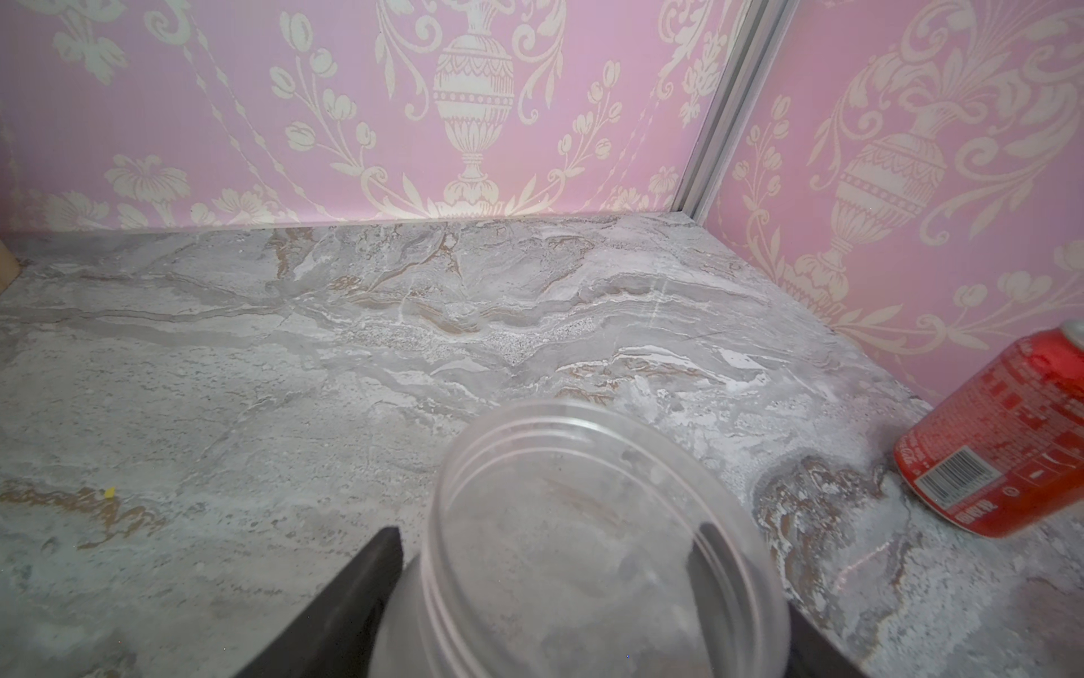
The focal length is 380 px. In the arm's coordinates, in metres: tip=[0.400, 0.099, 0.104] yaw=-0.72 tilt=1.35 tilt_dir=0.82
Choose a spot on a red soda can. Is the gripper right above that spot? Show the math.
Red soda can: pixel (991, 455)
Where the gripper would land: (513, 658)
Gap right in the image ≈ 0.253 m
Gap up in the image ≈ 0.081 m
Image right, in the arm's axes = (cos(yaw), sin(yaw)) = (cos(-0.72), sin(-0.72)) = (0.752, -0.659)
Image up, in the arm's axes = (-sin(yaw), cos(yaw)) = (0.659, 0.752)
Move = gap right · image right + gap up · image up = 0.253 · (0.752, -0.659) + 0.081 · (0.659, 0.752) = (0.244, -0.106) m
New position = tip + move = (0.400, 0.099) + (0.244, -0.106) = (0.644, -0.007) m
Length of the move = √(0.244² + (-0.106)²) = 0.266 m
Lined up (within 0.02 m)? 0.266 ≥ 0.02, so no
